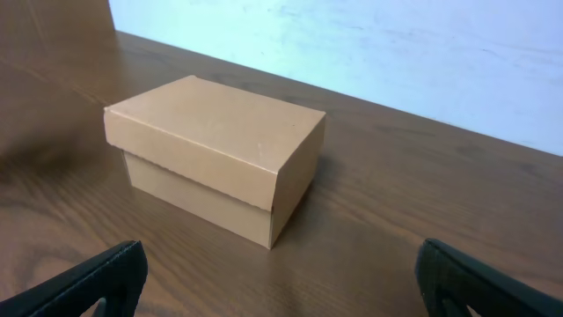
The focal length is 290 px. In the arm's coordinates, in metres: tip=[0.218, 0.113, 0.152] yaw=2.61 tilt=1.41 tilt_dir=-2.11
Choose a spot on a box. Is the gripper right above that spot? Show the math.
Box: pixel (220, 143)
Where the gripper would land: below the picture
Offset right in the picture ≈ -0.050 m
Offset up in the picture ≈ 0.156 m
Picture right, in the arm's axes = (cos(yaw), sin(yaw)) = (cos(2.61), sin(2.61)) = (-0.862, 0.507)
Picture up, in the arm's axes = (-sin(yaw), cos(yaw)) = (-0.507, -0.862)
Move = offset right × picture right + offset up × picture up = -0.050 × (-0.862, 0.507) + 0.156 × (-0.507, -0.862) = (-0.036, -0.160) m
New position = tip + move = (0.218, 0.113) + (-0.036, -0.160) = (0.182, -0.047) m
Length of the move = √((-0.036)² + (-0.160)²) = 0.164 m
Lined up (within 0.02 m)? 0.164 ≥ 0.02, so no
